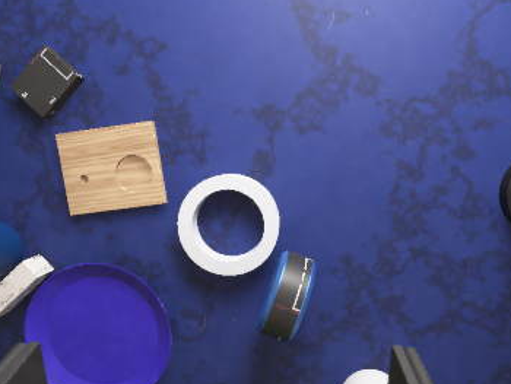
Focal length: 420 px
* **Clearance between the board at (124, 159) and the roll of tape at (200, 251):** 2.1 centimeters
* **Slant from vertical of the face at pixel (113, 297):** 90 deg
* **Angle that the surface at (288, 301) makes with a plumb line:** 78 deg
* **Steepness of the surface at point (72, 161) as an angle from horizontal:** 0 deg
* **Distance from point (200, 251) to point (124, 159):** 13.0 centimeters
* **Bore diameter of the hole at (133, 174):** 4.1 centimeters
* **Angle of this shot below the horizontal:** 82 deg
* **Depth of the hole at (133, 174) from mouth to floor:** 0.5 centimeters
